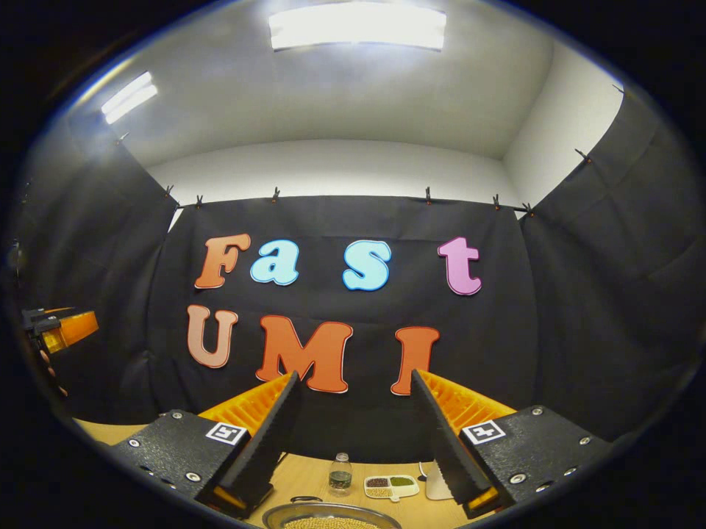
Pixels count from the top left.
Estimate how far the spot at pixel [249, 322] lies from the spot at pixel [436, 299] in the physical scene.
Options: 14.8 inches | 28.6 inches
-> 28.6 inches
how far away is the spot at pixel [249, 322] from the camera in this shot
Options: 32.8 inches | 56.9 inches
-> 32.8 inches
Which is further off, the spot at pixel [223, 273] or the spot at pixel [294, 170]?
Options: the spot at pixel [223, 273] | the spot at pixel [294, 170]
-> the spot at pixel [294, 170]
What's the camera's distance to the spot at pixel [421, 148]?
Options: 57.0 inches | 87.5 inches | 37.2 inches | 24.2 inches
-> 87.5 inches
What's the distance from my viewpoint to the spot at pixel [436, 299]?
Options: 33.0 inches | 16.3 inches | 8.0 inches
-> 33.0 inches
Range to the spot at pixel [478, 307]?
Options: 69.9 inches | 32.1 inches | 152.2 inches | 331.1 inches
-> 32.1 inches
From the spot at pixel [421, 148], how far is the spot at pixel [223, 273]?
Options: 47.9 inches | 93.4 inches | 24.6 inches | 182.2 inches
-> 93.4 inches
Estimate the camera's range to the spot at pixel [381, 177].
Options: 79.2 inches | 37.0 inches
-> 79.2 inches
